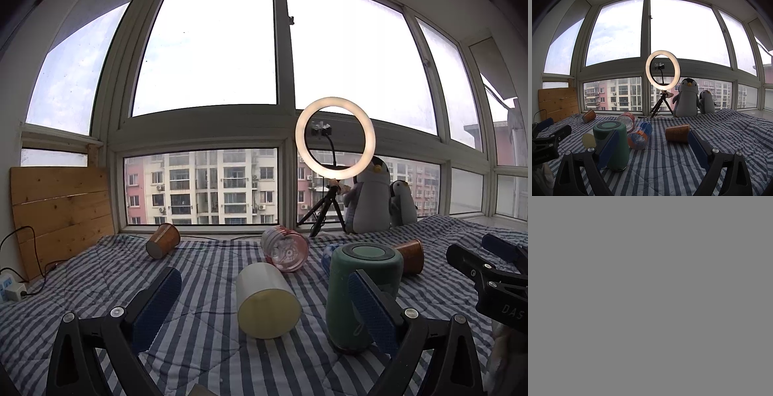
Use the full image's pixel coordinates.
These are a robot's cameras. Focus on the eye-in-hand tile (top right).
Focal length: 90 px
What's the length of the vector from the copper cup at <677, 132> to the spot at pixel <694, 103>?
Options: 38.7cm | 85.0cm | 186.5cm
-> 38.7cm
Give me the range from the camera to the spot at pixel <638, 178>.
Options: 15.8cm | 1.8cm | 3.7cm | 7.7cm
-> 15.8cm
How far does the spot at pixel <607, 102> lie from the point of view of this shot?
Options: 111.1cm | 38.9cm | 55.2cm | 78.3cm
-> 78.3cm
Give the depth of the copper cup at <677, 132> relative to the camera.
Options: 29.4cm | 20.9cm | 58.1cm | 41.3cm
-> 29.4cm
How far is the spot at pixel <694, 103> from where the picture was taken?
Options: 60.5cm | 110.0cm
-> 60.5cm
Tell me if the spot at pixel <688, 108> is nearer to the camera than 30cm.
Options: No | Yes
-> No
